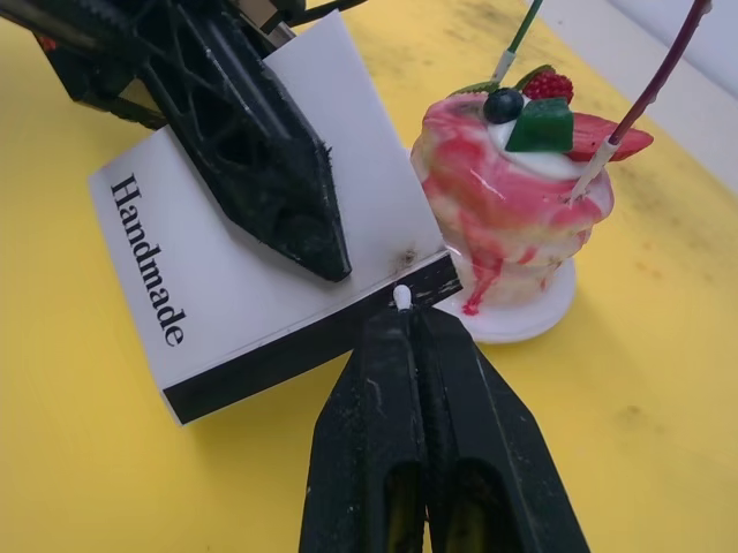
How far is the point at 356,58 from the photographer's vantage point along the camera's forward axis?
10.5 cm

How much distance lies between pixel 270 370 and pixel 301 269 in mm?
28

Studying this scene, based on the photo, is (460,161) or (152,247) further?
(460,161)

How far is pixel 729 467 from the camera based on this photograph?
19.7 centimetres

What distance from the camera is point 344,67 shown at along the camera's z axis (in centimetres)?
10.6

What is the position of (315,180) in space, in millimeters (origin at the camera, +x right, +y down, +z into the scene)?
(-12, -20, 98)

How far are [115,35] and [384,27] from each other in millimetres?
324

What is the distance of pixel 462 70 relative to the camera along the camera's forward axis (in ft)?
1.195

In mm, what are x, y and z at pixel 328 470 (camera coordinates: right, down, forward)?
(-6, 27, 61)

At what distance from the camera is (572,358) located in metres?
0.213

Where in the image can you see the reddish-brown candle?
(647, 97)

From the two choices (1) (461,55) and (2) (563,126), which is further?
(1) (461,55)

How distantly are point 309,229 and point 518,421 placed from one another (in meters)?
0.059

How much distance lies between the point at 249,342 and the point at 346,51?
0.074 meters

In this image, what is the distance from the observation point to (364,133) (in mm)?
106

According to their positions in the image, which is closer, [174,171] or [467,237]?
[174,171]

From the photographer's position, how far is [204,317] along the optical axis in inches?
4.39

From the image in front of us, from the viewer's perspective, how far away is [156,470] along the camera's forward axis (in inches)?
5.53
